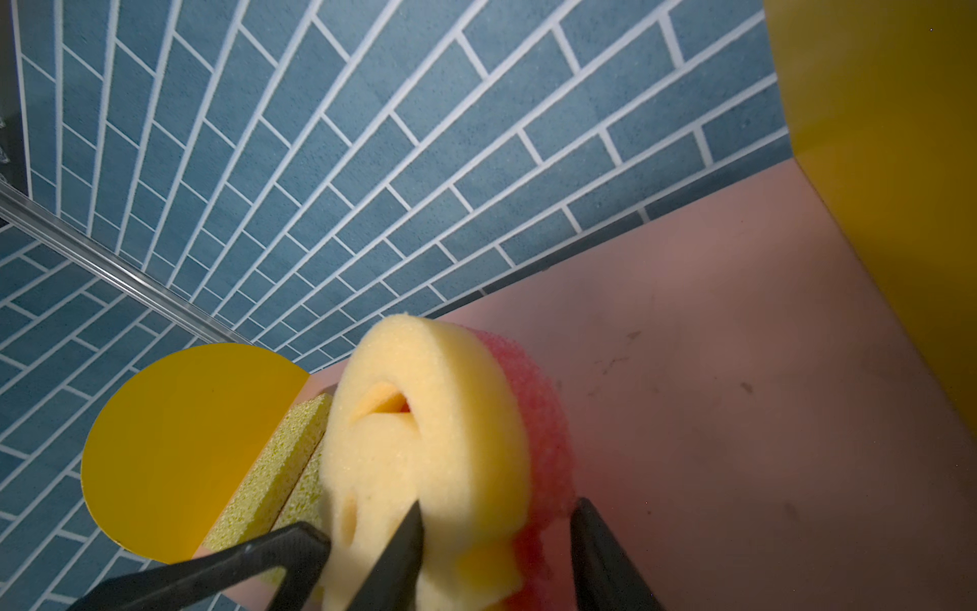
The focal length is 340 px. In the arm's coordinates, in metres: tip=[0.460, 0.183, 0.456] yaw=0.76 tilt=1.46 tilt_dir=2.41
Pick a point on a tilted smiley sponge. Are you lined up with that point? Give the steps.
Tilted smiley sponge: at (423, 433)
Spot straight below the gripper: (493, 517)
Offset right in the picture ≈ 0.004 m
Offset up in the picture ≈ 0.004 m
Picture right, in the arm's axes = (cos(yaw), sin(yaw)) = (cos(0.76), sin(0.76)) = (0.725, 0.689)
Picture up, in the arm's axes = (-sin(yaw), cos(yaw)) = (-0.689, 0.725)
Move = offset right * picture right + offset up * picture up = 0.004 * (0.725, 0.689) + 0.004 * (-0.689, 0.725) = (0.000, 0.006) m
Goal = tip + move = (0.460, 0.183) + (0.000, 0.006) = (0.460, 0.189) m
Length of the move = sqrt(0.000^2 + 0.006^2) = 0.006 m
Lined up (within 0.02 m)? 0.006 < 0.02, so yes
